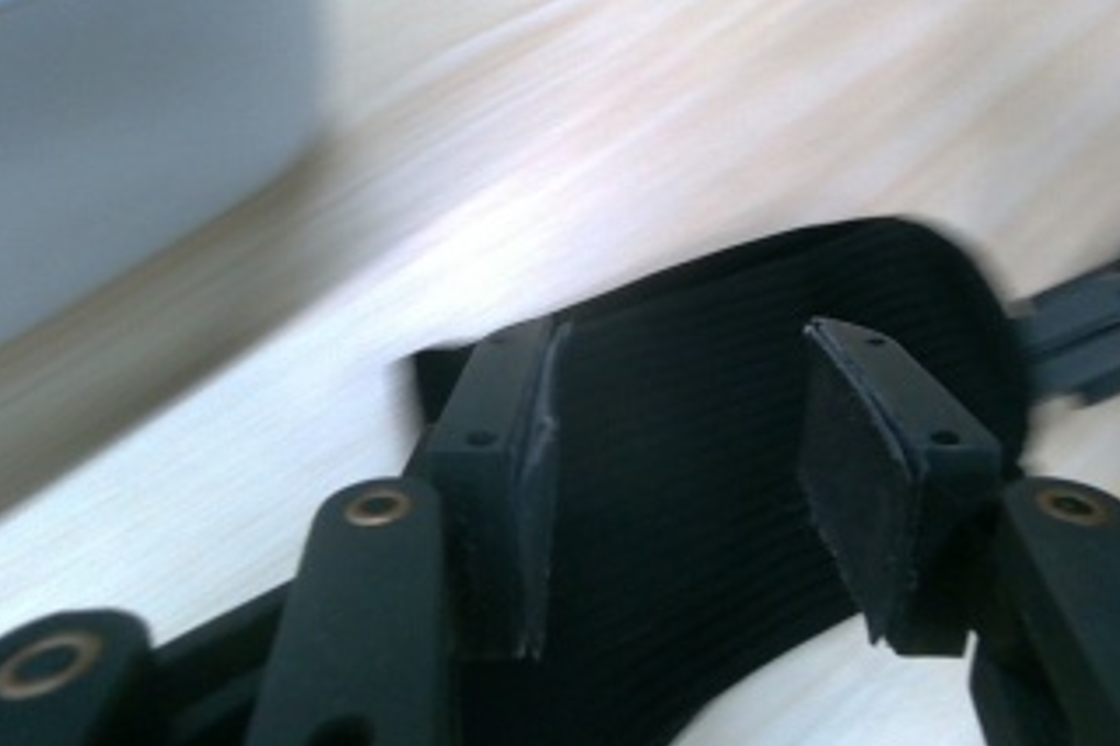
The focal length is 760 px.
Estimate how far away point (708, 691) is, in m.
0.15
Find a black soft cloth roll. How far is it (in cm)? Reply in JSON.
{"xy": [698, 586], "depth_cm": 15.2}
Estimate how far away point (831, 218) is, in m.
0.20
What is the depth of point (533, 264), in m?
0.18
